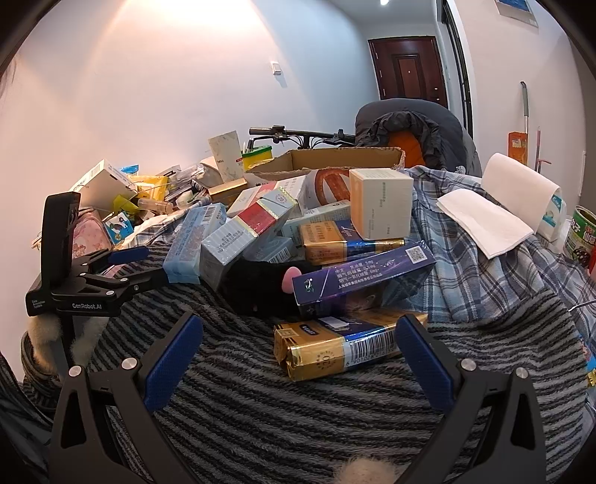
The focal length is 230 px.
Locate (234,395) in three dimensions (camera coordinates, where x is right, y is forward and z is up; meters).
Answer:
(-0.034, 0.104, -0.080)

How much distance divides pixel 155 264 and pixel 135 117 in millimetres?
823

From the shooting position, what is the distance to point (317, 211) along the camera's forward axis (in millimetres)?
242

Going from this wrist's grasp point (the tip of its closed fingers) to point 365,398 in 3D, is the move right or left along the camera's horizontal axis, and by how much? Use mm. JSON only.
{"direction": "right", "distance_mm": 33}

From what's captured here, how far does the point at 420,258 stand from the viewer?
0.144 meters

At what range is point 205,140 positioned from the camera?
95.0 cm

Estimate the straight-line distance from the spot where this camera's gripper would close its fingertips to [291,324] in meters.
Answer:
0.021

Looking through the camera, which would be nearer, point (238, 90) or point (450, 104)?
point (238, 90)

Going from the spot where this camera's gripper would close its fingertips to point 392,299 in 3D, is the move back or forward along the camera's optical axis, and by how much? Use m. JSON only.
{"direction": "forward", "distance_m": 0.035}

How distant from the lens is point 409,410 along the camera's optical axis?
3.26 inches

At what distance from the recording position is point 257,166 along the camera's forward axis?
346 millimetres

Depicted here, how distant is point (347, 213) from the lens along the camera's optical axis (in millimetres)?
236

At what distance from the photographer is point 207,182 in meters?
0.656

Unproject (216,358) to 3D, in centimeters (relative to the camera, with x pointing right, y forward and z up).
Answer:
(-5.1, 12.9, -7.0)

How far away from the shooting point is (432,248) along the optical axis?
9.18 inches

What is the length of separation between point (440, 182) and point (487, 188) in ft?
0.348

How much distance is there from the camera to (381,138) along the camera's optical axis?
69.5 cm

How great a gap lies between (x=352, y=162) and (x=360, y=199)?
0.694 feet

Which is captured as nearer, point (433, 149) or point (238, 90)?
point (433, 149)

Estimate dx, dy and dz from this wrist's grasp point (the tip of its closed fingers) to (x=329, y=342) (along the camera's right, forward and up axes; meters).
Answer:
(0.015, -0.022, -0.010)

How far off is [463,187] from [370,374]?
36.5 cm

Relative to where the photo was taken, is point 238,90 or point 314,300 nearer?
point 314,300

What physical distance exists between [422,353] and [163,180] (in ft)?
2.559

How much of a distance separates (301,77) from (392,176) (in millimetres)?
1797

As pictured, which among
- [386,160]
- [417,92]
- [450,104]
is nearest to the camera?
[386,160]

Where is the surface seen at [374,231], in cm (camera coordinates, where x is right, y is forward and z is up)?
(6.4, 18.2, 1.5)

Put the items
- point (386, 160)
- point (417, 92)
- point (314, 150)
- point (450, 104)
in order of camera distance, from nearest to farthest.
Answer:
point (386, 160), point (314, 150), point (450, 104), point (417, 92)
